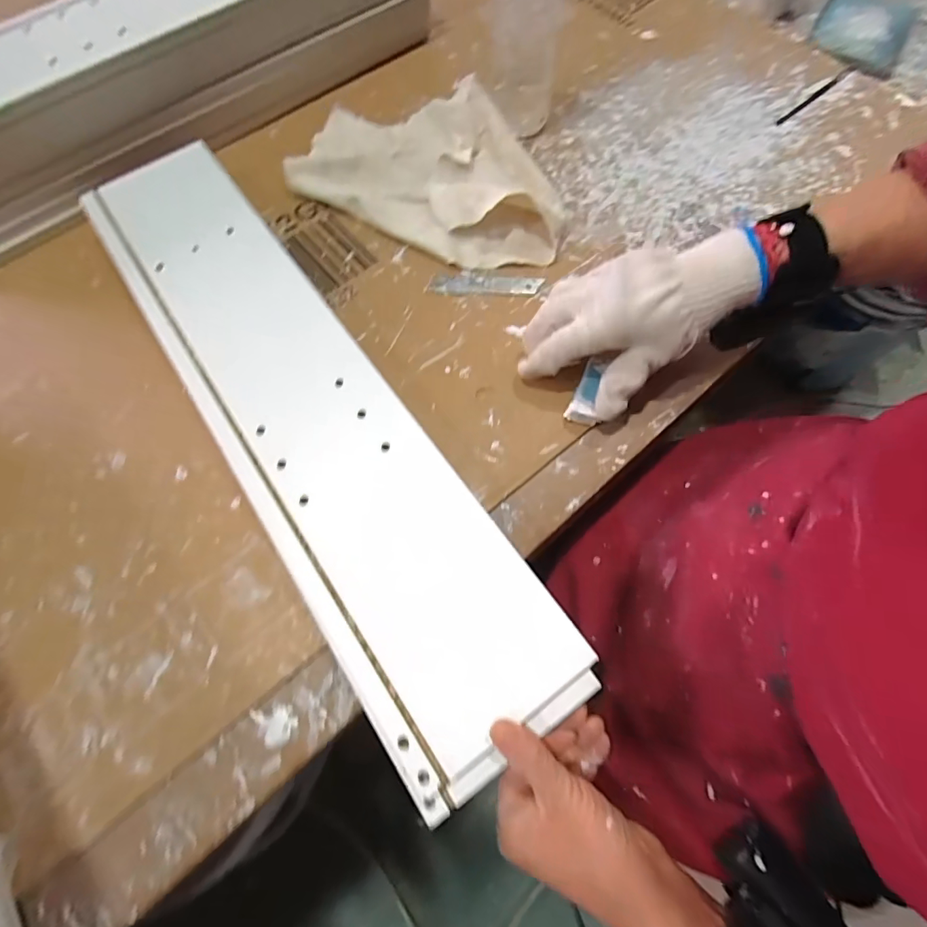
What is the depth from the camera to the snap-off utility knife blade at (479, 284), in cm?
42.1
